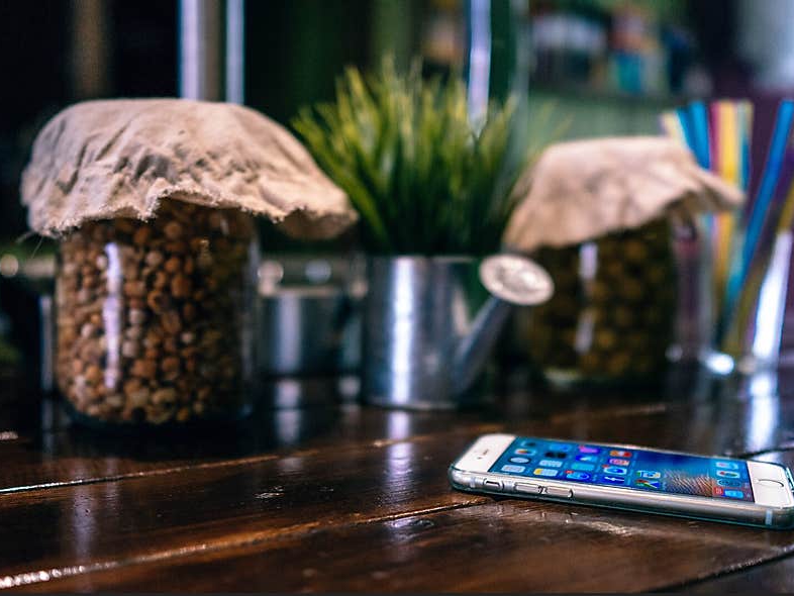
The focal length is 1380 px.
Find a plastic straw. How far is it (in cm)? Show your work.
Location: (760, 206)
Edges: (719, 335), (790, 99)
Span in pixels = √((790 − 719)² + (335 − 99)²) = 246 px
Real span ≈ 16.0 cm
Distance = focal length × real span ÷ span in pixels = 1380 × 16.0 ÷ 246 = 89.8 cm
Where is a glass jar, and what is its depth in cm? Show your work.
Location: (158, 317)
Edges: (111, 422), (206, 208)
Span in pixels = √((206 − 111)² + (422 − 208)²) = 234 px
Real span ≈ 11.6 cm
Distance = focal length × real span ÷ span in pixels = 1380 × 11.6 ÷ 234 = 68.4 cm
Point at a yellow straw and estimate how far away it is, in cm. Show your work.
Location: (731, 178)
Edges: (719, 295), (729, 101)
Span in pixels = √((729 − 719)² + (295 − 101)²) = 194 px
Real span ≈ 12.7 cm
Distance = focal length × real span ÷ span in pixels = 1380 × 12.7 ÷ 194 = 90.3 cm
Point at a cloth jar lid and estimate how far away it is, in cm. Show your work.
Location: (176, 166)
Edges: (30, 160), (345, 196)
Span in pixels = √((345 − 30)² + (196 − 160)²) = 317 px
Real span ≈ 15.4 cm
Distance = focal length × real span ÷ span in pixels = 1380 × 15.4 ÷ 317 = 67.0 cm
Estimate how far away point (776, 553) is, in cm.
53.5
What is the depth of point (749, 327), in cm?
92.4
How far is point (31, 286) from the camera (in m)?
0.828
